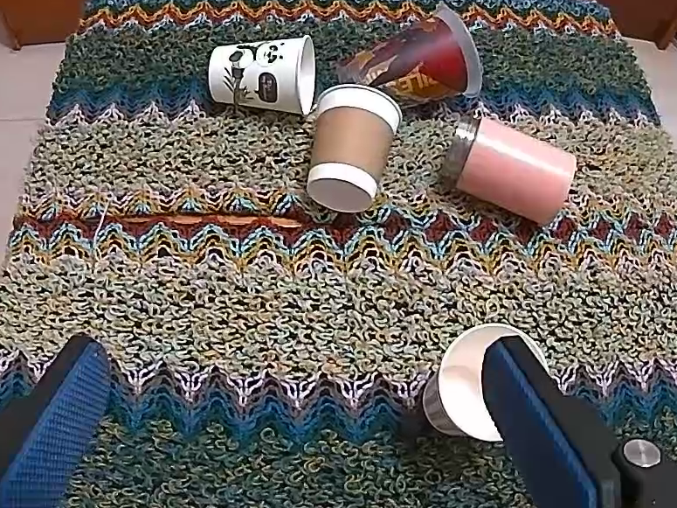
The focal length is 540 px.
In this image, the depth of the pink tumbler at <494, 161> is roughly 41 centimetres.
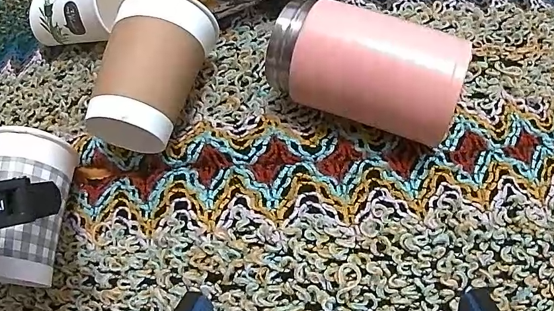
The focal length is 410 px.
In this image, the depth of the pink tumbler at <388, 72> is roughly 20 centimetres.
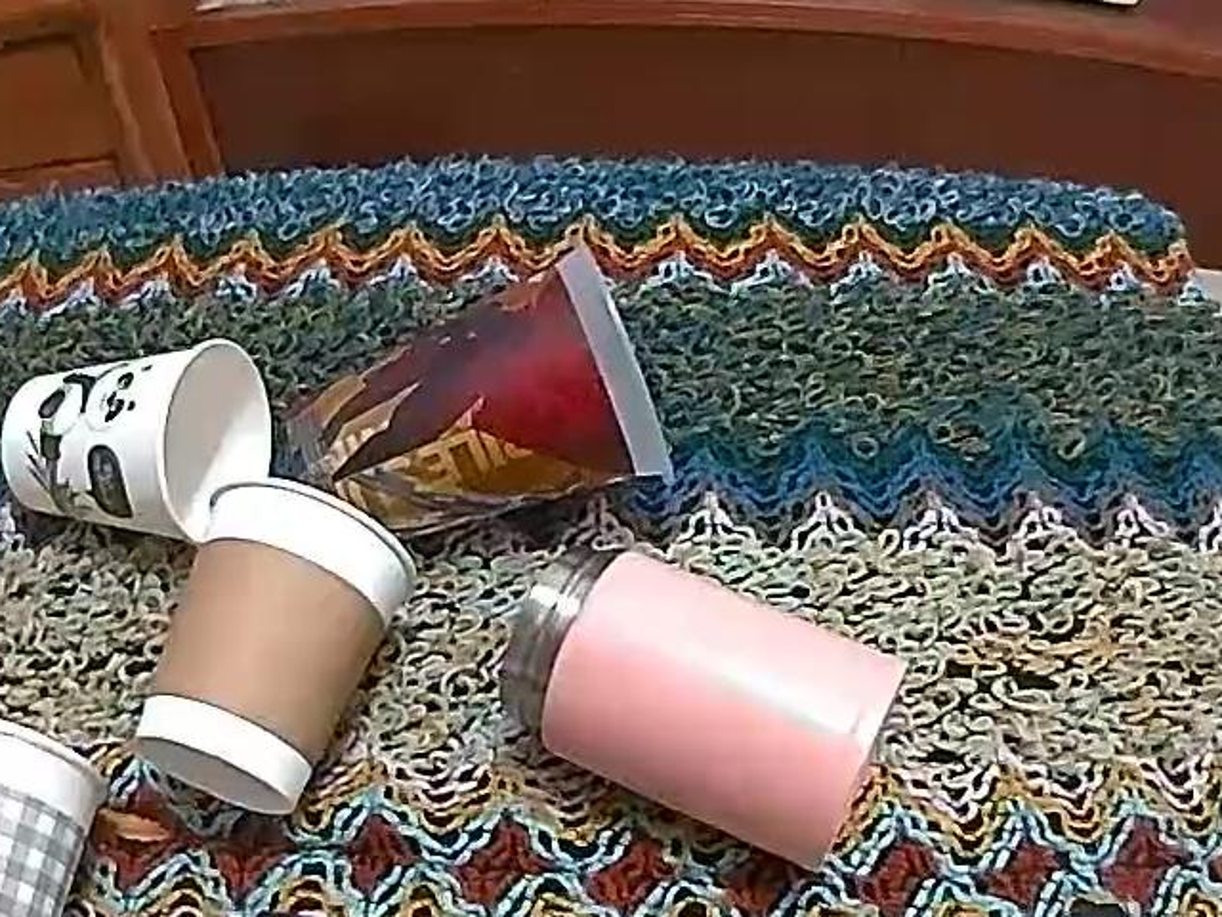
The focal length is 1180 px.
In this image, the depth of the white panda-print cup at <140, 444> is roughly 36 centimetres.
